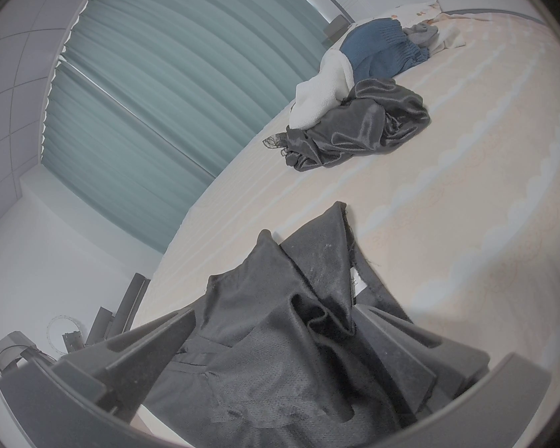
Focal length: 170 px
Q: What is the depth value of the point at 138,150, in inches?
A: 51.5
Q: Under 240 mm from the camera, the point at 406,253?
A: Yes.
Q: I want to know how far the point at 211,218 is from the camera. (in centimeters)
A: 57.4
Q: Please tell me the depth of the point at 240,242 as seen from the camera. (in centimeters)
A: 30.2
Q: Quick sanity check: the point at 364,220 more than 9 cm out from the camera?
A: Yes.
